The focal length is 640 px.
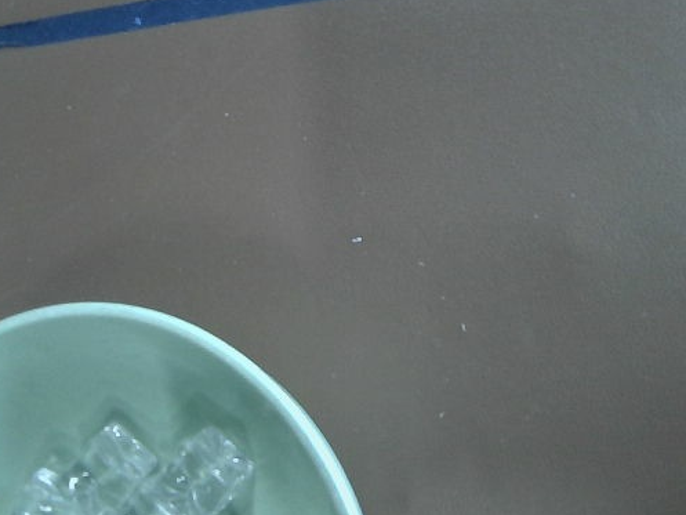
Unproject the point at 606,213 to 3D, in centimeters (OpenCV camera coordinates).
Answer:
(7.3, -1.2, 18.1)

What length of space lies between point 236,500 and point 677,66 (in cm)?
17.7

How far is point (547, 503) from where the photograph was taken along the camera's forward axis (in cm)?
18.1

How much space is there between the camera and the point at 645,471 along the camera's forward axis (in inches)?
6.93

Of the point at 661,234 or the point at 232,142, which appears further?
the point at 232,142

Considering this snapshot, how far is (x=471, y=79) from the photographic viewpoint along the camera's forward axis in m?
0.19

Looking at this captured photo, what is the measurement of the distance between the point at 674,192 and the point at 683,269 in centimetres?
2.1

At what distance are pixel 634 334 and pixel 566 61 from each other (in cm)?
7.9

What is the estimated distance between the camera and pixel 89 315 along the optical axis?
185 mm

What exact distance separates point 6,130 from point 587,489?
0.728 ft

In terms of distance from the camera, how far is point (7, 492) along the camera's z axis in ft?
0.64

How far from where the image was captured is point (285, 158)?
0.661 feet

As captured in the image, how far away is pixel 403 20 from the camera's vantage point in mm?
196

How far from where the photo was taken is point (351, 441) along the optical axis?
0.19 meters

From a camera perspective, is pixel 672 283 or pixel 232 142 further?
pixel 232 142

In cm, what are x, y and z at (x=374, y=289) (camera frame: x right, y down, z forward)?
(0.9, 1.0, 19.4)

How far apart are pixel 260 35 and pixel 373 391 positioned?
0.12 meters

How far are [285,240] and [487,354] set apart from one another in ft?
0.23

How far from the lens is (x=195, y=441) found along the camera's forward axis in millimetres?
192

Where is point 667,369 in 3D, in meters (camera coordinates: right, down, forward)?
(0.087, 0.030, 0.176)
